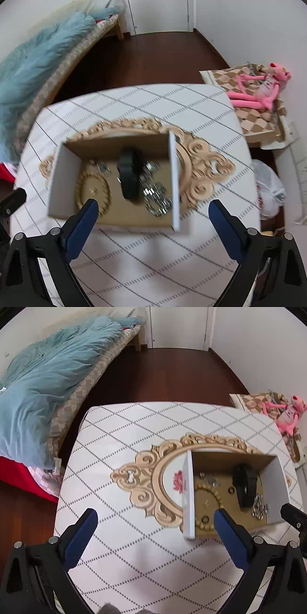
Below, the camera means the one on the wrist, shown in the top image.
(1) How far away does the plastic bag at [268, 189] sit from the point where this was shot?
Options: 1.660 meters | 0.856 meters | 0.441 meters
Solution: 0.441 meters
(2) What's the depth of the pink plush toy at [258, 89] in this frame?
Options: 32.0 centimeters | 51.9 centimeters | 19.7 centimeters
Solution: 51.9 centimeters
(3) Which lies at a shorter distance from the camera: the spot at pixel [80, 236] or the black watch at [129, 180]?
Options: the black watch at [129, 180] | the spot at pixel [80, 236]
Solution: the spot at pixel [80, 236]
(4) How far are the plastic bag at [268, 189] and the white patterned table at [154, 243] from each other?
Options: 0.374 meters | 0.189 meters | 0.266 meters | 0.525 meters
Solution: 0.525 meters
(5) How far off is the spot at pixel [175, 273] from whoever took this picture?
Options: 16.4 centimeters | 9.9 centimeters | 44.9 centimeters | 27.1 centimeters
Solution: 16.4 centimeters
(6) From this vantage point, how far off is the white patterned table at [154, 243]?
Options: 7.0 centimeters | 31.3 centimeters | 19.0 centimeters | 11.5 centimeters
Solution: 19.0 centimeters
